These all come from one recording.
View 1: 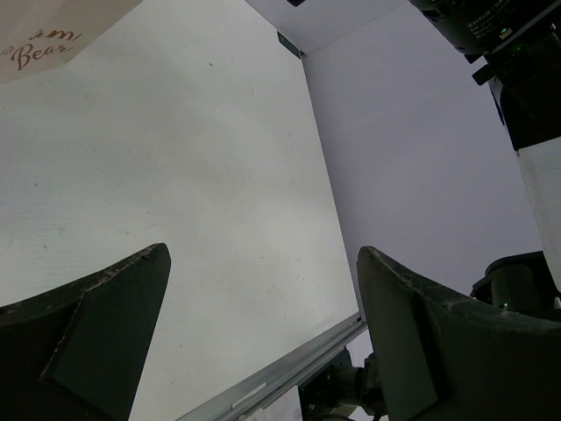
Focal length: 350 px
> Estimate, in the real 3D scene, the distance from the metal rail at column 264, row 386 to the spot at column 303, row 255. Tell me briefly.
Estimated: 10.0 inches.
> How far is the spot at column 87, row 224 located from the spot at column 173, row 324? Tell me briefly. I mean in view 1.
Around 5.6 inches.
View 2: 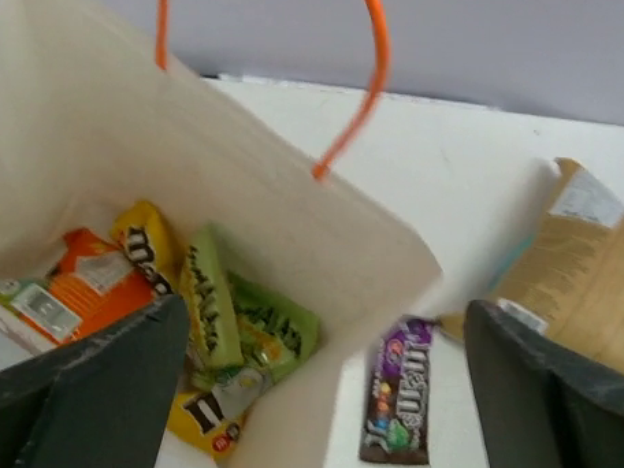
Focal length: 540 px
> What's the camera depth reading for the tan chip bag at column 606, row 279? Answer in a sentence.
I'd say 17.0 inches.
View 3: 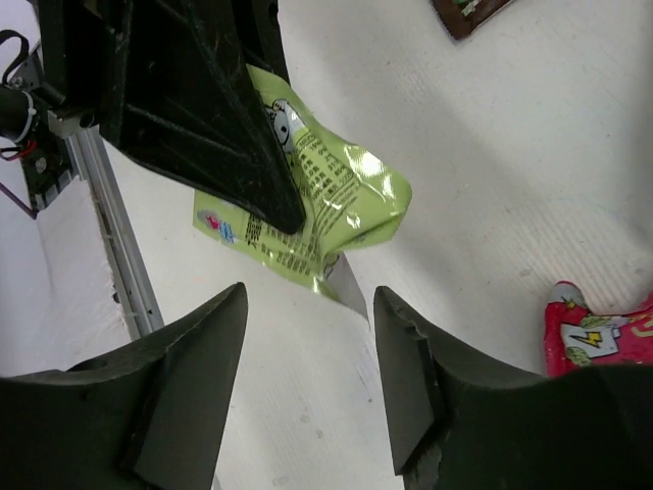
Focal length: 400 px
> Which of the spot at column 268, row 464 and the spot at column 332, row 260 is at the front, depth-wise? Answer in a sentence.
It's the spot at column 332, row 260.
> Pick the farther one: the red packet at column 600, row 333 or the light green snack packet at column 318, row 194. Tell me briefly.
The red packet.
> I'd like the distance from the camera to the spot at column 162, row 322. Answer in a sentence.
The depth is 14.7 inches.
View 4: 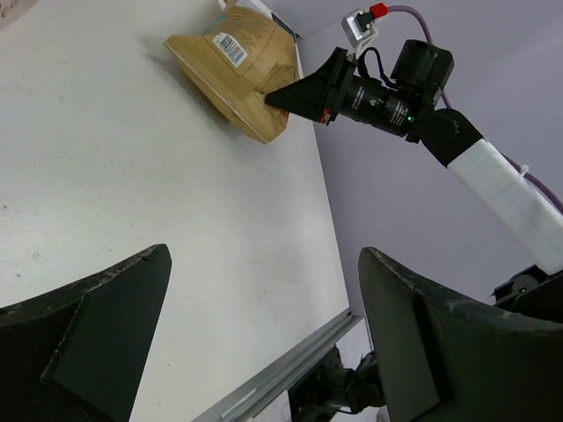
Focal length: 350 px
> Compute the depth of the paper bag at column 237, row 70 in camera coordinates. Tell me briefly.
Looks like 17.9 inches.
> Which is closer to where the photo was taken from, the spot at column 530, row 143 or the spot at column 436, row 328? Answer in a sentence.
The spot at column 436, row 328 is closer to the camera.
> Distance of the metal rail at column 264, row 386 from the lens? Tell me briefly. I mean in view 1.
18.8 inches, roughly.
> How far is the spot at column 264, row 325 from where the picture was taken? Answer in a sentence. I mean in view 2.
I'd estimate 14.0 inches.
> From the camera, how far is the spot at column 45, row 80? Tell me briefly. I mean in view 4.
Looks like 12.5 inches.
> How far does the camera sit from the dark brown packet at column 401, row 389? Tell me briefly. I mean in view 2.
17.8 inches.
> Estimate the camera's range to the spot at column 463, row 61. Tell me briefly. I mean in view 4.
Roughly 28.9 inches.
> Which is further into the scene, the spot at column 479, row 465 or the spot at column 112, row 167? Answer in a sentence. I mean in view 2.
The farther one is the spot at column 479, row 465.
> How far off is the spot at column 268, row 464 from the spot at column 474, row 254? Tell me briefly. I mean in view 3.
About 8.6 inches.
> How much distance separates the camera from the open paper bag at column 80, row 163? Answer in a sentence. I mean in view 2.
I'd estimate 13.4 inches.
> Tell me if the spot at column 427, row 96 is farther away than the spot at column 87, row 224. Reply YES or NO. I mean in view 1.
YES
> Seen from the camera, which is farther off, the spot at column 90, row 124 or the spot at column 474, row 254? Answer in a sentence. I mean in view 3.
I'd go with the spot at column 474, row 254.
